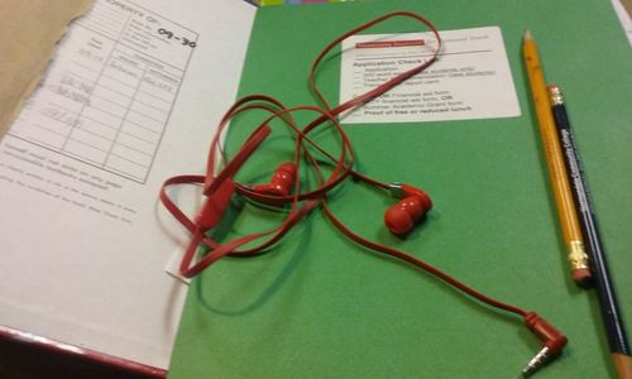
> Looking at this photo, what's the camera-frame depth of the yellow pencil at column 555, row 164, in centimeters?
27.9 cm
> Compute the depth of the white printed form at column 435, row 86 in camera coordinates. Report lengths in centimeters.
33.0 cm
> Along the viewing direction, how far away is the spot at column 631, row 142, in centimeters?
28.5 cm
